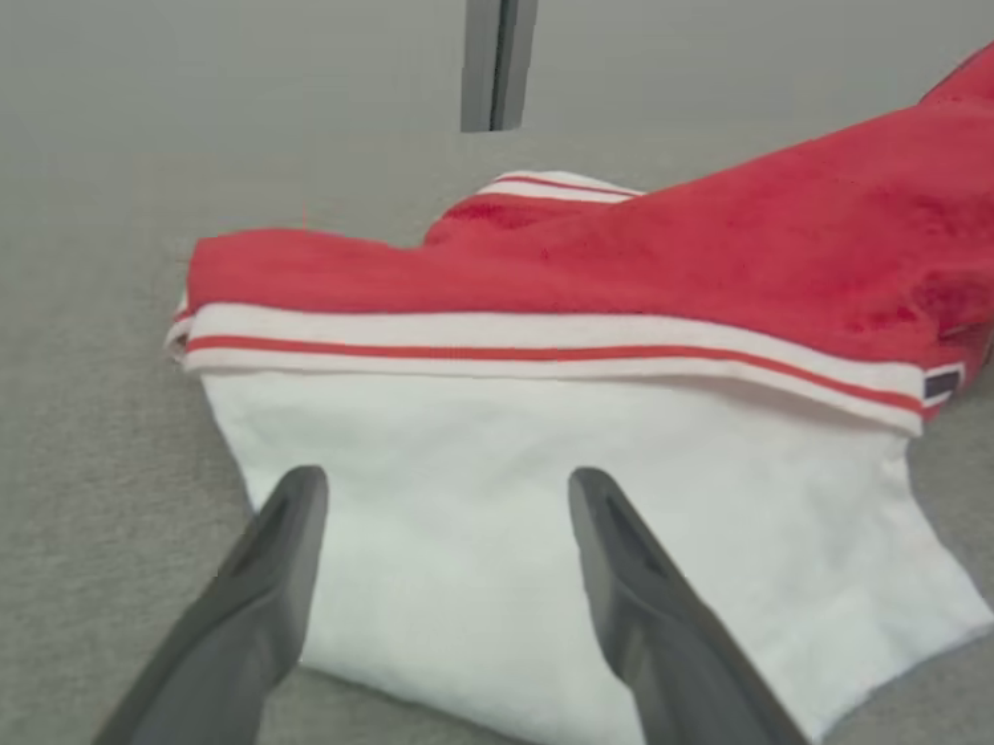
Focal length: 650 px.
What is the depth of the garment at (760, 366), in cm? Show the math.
Real span: about 13.7 cm
Edges: (712, 175), (848, 708)
Span in the image = sqrt((848 - 712)^2 + (708 - 175)^2) = 550 px
Depth = focal length * real span / span in the image = 650 * 13.7 / 550 = 16.2 cm
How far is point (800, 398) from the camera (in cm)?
14.7
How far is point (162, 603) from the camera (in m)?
0.134
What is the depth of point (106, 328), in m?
0.194
